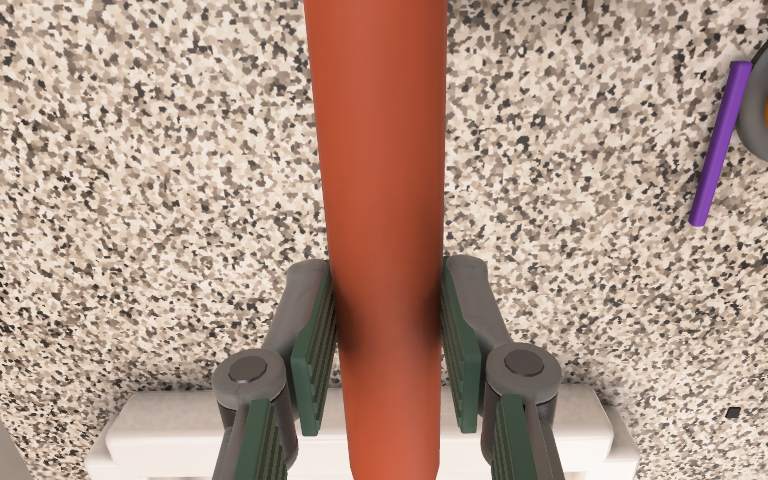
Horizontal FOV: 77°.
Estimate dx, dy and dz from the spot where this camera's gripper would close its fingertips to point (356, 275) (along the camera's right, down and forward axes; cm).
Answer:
(-0.8, -1.3, -1.1)

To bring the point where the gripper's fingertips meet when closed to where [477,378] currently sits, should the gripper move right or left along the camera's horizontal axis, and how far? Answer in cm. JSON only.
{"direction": "right", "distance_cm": 1.9}

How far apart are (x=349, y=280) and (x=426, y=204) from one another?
2.8cm

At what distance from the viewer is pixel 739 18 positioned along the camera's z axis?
1.025ft

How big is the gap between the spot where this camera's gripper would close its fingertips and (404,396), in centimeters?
2.3

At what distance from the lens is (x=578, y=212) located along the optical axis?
0.376 m

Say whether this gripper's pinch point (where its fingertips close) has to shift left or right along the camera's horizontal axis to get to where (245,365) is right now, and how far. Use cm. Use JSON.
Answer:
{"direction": "left", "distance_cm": 3.0}

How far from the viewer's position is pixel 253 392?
9.5 centimetres

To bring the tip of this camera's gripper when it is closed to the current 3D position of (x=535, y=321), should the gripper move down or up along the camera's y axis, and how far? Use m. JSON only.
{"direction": "down", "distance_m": 0.049}

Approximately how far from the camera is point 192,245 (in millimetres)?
394

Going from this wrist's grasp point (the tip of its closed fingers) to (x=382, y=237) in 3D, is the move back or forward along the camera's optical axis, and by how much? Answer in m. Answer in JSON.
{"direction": "back", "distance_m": 0.018}

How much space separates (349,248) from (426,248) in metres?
0.019

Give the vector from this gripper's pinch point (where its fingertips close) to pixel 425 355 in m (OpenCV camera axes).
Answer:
(0.011, 0.010, 0.002)

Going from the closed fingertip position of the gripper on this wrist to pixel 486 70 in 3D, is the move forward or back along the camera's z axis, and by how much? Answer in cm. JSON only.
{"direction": "forward", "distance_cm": 19.4}

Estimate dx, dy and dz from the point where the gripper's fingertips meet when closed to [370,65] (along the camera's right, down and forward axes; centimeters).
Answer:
(-0.4, -5.8, -3.5)

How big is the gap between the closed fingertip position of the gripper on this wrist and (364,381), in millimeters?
20

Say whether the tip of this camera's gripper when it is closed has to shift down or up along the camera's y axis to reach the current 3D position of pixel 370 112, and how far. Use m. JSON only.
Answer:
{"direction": "up", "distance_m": 0.050}

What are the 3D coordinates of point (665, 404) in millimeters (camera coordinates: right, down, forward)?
(271, 159, 468)

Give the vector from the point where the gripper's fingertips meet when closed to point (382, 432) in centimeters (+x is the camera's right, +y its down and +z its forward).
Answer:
(-0.1, 3.5, 1.0)

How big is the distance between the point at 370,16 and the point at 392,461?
12.6 centimetres
